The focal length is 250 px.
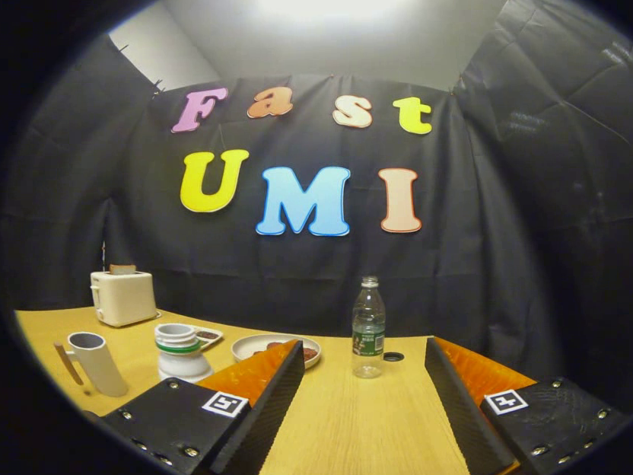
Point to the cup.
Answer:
[96, 361]

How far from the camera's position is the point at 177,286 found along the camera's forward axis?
0.919 m

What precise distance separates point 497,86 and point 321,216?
0.926 metres

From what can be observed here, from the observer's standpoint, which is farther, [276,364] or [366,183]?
[366,183]

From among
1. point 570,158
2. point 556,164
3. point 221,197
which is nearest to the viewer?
point 570,158

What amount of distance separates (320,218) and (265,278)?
1.053 ft

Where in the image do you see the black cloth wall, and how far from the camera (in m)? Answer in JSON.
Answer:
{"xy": [528, 266], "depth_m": 0.536}

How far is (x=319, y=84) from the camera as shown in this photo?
1.042m

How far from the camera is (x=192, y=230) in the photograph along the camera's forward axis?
950 mm

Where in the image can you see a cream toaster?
[122,296]

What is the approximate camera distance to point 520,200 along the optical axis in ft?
1.909

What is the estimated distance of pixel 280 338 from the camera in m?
0.563

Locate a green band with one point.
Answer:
(178, 350)

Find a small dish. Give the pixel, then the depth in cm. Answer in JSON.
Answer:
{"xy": [208, 335], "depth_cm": 55.4}

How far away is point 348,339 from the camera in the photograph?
24.80 inches

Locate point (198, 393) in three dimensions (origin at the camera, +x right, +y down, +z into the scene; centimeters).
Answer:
(-5.1, 6.7, 7.1)

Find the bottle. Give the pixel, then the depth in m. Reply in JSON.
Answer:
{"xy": [369, 329], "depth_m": 0.387}

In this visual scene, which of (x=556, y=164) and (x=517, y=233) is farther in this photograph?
(x=517, y=233)

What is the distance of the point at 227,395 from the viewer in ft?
0.239

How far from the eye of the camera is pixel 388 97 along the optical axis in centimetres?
100.0

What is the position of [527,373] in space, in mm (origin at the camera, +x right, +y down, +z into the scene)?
(589, 467, 421)

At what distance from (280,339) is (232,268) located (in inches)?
17.33

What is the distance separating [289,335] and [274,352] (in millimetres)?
494
